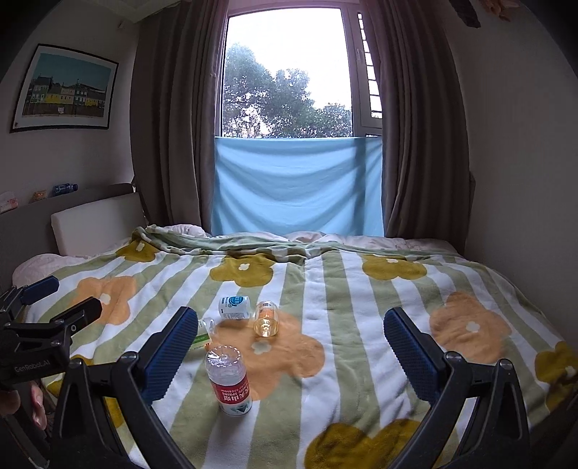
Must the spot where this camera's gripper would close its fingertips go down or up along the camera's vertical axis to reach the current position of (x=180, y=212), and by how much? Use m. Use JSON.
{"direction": "up", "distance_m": 0.238}

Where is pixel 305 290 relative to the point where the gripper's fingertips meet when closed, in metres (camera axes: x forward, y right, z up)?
(0.562, 0.051, -0.102)

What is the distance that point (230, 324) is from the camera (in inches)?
21.38

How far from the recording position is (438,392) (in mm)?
54

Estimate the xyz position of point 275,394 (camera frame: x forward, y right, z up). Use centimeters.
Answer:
(34.0, -2.4, -27.1)

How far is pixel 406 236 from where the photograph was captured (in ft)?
3.843

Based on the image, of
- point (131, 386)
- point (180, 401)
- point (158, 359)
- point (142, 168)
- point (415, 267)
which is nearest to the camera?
point (131, 386)

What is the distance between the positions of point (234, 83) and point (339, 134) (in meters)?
0.777

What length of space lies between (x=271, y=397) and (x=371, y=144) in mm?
1358

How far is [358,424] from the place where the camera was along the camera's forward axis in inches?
10.27

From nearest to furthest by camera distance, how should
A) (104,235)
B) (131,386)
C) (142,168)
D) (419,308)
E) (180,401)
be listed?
(131,386)
(180,401)
(419,308)
(104,235)
(142,168)

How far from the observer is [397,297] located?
59.1 cm

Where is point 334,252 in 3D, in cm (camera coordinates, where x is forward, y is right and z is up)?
(87.9, 18.2, -2.4)

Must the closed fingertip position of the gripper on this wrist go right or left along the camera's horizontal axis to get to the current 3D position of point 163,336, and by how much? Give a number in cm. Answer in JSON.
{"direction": "left", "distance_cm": 5.8}

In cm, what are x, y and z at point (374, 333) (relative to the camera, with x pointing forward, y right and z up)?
(48.8, 20.9, -21.4)

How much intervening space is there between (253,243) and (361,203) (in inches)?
29.74

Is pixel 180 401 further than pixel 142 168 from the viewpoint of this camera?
No

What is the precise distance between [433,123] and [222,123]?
4.320 ft

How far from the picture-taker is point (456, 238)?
42.84 inches

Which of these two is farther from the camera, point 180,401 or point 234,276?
point 234,276

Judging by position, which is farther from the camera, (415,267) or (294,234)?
(294,234)

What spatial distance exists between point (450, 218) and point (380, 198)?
0.477 metres

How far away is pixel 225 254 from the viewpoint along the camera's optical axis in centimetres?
94.1

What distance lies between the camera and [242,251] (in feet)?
3.063

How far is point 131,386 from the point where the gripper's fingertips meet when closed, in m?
0.097

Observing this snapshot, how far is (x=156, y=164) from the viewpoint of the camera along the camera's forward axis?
1.149 m

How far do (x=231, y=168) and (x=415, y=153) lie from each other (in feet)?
3.610
